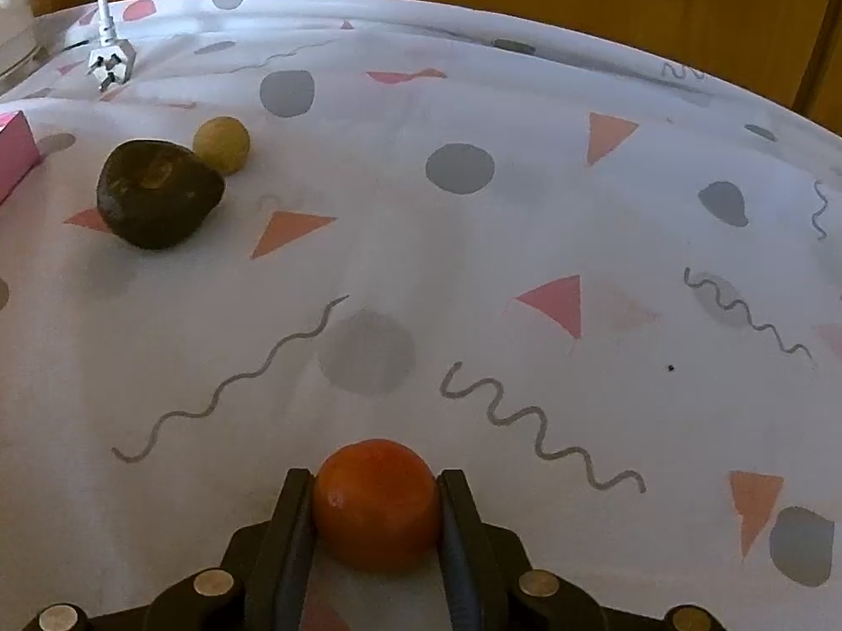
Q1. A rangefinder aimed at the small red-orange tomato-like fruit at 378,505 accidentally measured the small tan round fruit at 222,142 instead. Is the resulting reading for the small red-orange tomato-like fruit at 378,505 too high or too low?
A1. too high

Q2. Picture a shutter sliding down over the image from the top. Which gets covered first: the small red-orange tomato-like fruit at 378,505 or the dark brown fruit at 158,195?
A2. the dark brown fruit

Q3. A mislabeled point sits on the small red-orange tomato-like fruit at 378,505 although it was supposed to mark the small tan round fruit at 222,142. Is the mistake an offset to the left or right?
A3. right

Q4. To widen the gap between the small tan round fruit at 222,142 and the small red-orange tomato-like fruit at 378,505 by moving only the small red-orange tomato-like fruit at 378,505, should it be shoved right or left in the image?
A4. right

